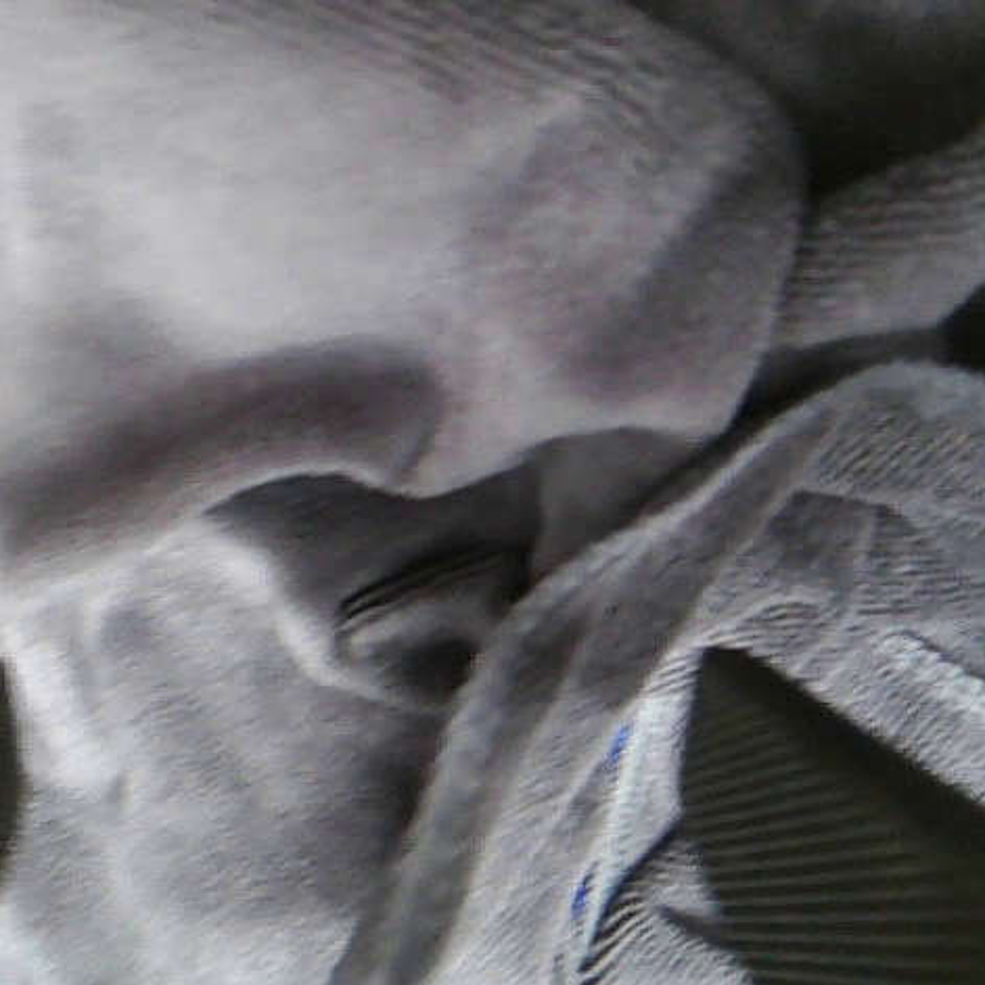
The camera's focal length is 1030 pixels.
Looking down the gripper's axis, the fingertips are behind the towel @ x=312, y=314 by 2.4cm.
